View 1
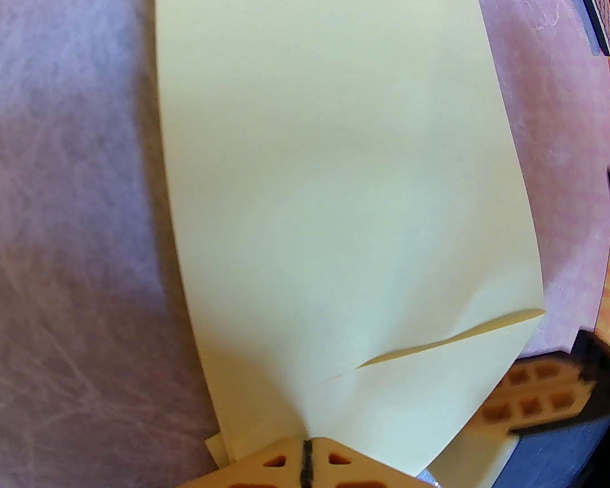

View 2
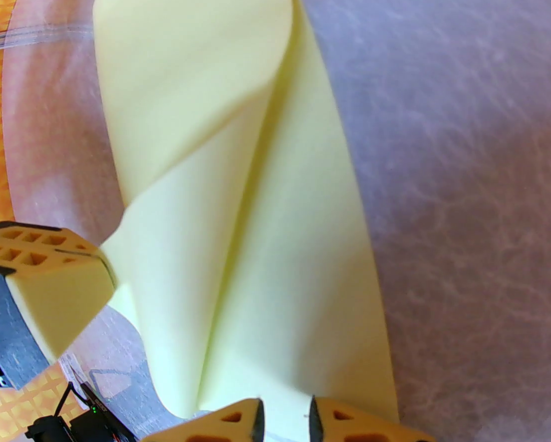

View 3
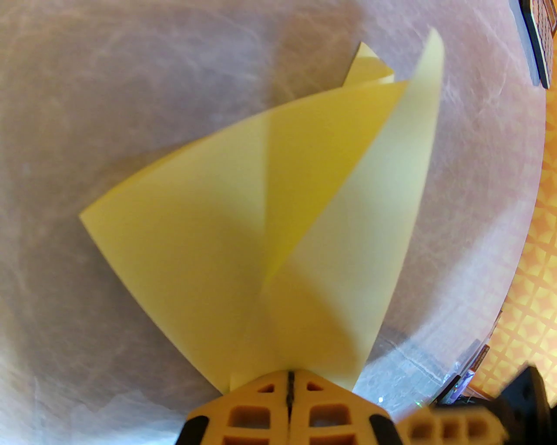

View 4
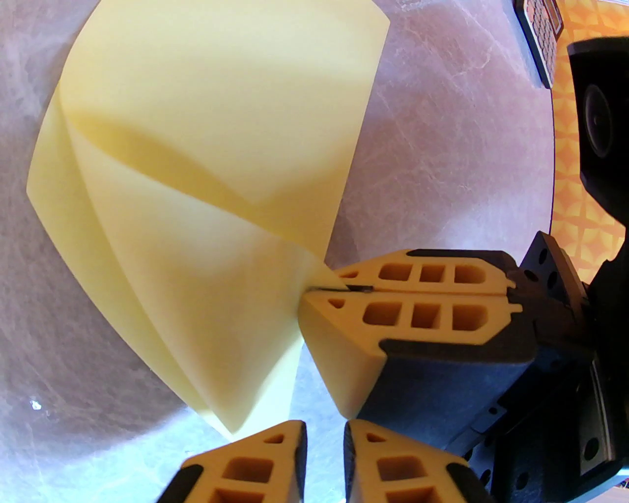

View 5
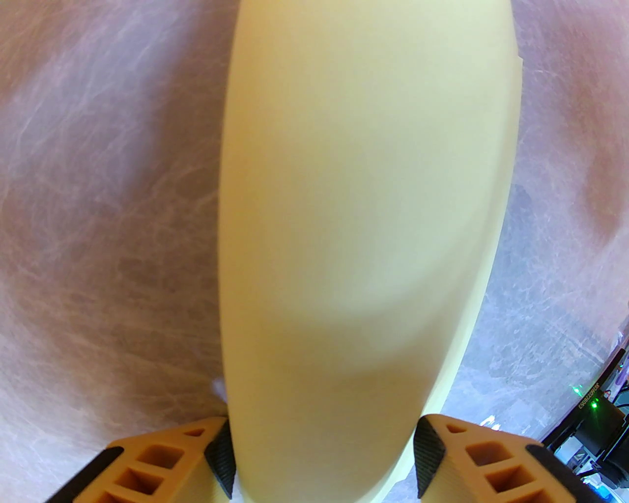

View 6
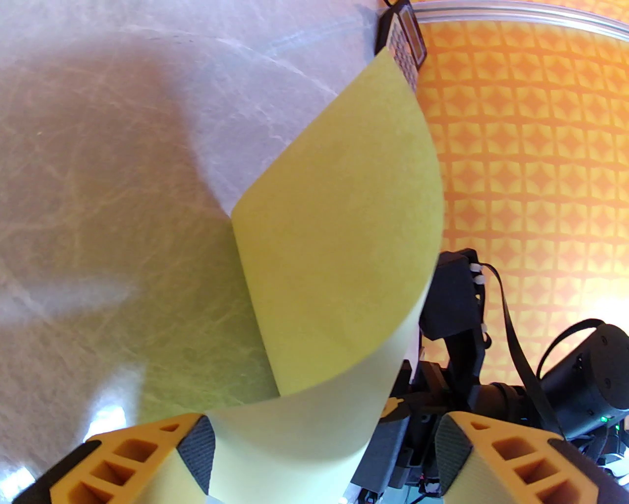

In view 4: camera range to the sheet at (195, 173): 8.2 cm
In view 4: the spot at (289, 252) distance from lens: 10.2 cm
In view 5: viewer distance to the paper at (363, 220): 5.6 cm
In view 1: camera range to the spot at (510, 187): 13.0 cm
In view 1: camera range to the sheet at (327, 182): 7.8 cm
